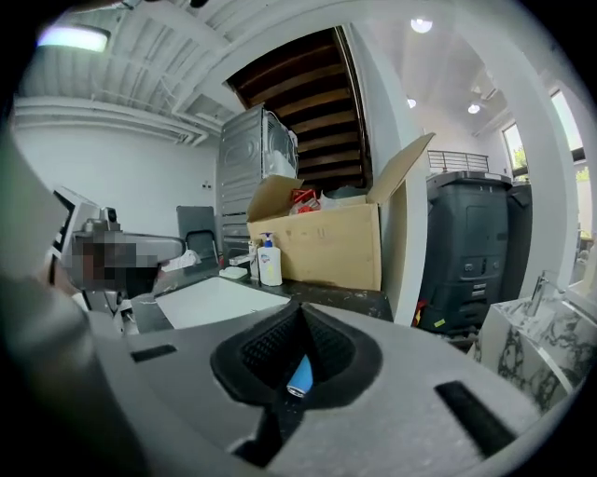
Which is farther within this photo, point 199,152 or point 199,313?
point 199,152

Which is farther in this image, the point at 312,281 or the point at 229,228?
the point at 229,228

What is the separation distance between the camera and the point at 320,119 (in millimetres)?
1433

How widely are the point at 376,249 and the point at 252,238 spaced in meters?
0.500

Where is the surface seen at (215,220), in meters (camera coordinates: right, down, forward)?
(-1.544, -0.269, 2.328)

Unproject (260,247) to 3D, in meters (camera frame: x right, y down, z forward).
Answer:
(-0.167, 0.052, 0.574)

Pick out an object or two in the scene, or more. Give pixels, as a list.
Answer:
- blue handle (301, 376)
- dark bin (470, 251)

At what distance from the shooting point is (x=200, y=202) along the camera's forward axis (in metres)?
2.161

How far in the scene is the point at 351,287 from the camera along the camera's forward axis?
457 millimetres

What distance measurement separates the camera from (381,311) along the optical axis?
31.1 centimetres

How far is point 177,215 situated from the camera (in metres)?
1.723

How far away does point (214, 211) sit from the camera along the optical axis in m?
2.305

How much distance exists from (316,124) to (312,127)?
2.66 inches

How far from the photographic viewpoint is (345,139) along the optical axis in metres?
1.590

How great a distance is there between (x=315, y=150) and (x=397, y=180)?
1878 mm

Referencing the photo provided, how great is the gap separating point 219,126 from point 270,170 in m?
1.727

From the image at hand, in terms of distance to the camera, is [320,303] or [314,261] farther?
[314,261]

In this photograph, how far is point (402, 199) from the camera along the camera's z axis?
567mm
